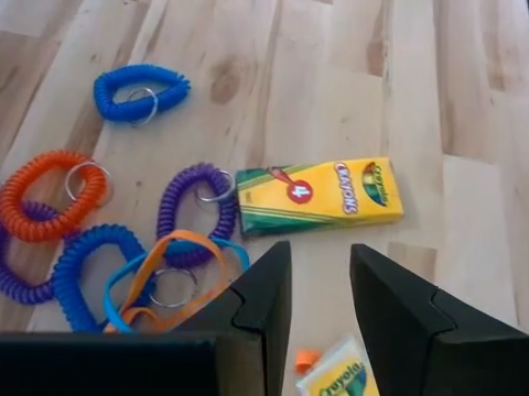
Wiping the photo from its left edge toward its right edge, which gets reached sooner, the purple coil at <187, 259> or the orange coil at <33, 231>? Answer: the orange coil
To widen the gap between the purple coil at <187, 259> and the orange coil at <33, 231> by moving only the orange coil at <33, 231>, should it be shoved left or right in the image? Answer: left
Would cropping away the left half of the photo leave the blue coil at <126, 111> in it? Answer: no
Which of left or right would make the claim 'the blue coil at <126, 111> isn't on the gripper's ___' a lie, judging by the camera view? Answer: left
